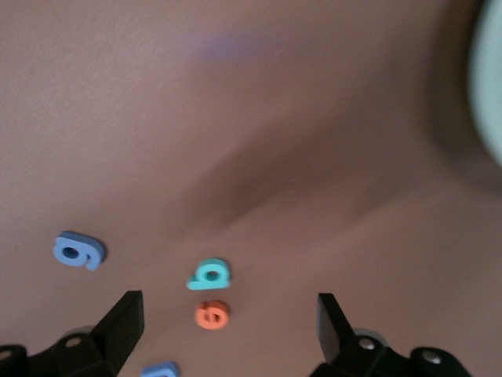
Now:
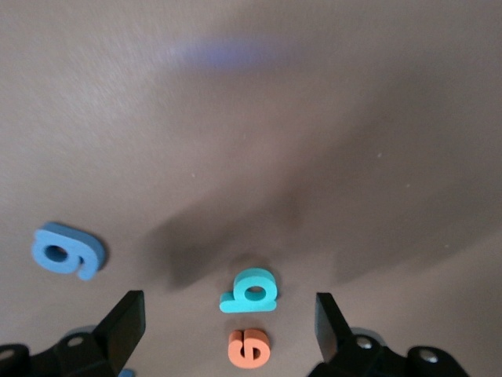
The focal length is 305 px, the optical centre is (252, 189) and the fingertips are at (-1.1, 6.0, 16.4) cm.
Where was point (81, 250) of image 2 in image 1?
[88, 250]
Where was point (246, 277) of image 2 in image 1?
[205, 265]
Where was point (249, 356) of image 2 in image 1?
[211, 320]
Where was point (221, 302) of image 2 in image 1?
[188, 283]
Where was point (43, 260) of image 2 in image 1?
[61, 257]
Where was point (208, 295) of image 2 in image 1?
[179, 277]
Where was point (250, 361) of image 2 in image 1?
[212, 324]
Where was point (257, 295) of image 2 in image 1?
[214, 277]
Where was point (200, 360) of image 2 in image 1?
[175, 324]
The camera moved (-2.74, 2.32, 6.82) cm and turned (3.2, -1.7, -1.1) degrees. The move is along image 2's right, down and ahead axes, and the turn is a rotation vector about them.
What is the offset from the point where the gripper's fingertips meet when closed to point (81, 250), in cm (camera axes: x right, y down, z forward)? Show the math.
Same point in image 1: (88, 250)
Lens distortion: small
Without the rotation = (88, 250) rotated by (-3.2, 1.7, 1.1) degrees = (96, 264)
Parallax in x = 96 - 81 = 15 px
Pixels from centre = 96 - 252 = -156 px
Depth = (focal length × move right - pixels from centre × move ahead) / parallax = (305 × (-2.74) - (-156) × 6.82) / 15 = (-835.7 - (-1063.92)) / 15 = 228.22 / 15 = 15.2 cm
Right of the camera ≈ -8.7 cm
Down from the camera ≈ 3.1 cm
Offset = (right, down, depth) - fingertips = (-8.7, 3.1, 15.2) - (-1.1, 6.0, 16.4) = (-7.6, -2.9, -1.2) cm
Would the fingertips close on that exact spot? no
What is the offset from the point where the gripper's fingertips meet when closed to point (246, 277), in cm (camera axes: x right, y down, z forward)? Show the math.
Same point in image 1: (205, 265)
Lens distortion: small
Without the rotation = (205, 265) rotated by (-3.2, 1.7, 1.1) degrees = (212, 282)
Parallax in x = 212 - 246 = -34 px
Pixels from centre = 212 - 252 = -40 px
Depth = (focal length × move right - pixels from centre × move ahead) / parallax = (305 × (-2.74) - (-40) × 6.82) / (-34) = (-835.7 - (-272.8)) / (-34) = -562.9 / (-34) = 16.6 cm
Right of the camera = (x - centre x) × depth / focal length = (246 - 252) × 16.6 / 305 = -0.3 cm
Down from the camera = (y - centre y) × depth / focal length = (277 - 189) × 16.6 / 305 = 4.8 cm
Offset = (right, down, depth) - fingertips = (-0.3, 4.8, 16.6) - (-1.1, 6.0, 16.4) = (0.8, -1.2, 0.2) cm
Would the fingertips close on that exact spot? maybe
